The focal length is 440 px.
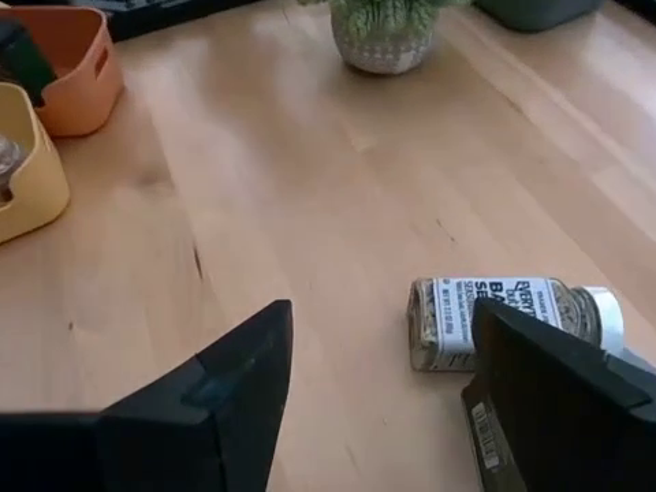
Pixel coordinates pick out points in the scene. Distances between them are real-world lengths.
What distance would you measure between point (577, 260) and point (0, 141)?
0.395 meters

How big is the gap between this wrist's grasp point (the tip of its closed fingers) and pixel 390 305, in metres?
0.179

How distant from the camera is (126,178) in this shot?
355 mm

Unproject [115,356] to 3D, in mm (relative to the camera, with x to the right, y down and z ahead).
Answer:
(-131, 68, 275)

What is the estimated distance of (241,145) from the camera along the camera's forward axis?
0.368 m

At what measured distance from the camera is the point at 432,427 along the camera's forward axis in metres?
0.244

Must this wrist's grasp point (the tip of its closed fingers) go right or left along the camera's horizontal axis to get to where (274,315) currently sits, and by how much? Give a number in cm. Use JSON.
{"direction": "left", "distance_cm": 2.4}

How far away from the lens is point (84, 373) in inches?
10.65

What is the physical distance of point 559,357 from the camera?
0.071 m

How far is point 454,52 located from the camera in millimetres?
422

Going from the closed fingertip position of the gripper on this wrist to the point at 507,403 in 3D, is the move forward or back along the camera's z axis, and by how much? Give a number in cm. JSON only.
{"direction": "back", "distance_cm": 2.2}

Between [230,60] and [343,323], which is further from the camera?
[230,60]

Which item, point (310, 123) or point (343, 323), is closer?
point (343, 323)

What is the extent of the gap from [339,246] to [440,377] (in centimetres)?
10.9

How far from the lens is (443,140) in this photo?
36.1 centimetres

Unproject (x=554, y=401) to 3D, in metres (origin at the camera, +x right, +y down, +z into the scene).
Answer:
(0.037, 0.025, 0.071)

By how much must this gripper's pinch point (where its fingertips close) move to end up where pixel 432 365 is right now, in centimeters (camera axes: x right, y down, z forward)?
(4.7, 4.9, 14.0)

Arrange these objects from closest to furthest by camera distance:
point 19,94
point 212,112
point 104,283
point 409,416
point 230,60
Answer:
point 409,416 < point 104,283 < point 19,94 < point 212,112 < point 230,60

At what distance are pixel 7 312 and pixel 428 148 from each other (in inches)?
12.78

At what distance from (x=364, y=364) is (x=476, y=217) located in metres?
0.135

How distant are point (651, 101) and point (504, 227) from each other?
200 millimetres

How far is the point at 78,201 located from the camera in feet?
1.130

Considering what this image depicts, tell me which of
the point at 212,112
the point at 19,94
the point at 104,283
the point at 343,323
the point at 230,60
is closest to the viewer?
the point at 343,323

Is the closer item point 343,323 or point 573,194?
point 343,323

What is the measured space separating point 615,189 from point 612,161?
0.028m

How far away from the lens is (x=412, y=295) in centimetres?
25.8

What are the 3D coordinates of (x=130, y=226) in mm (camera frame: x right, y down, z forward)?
(-146, -15, 329)
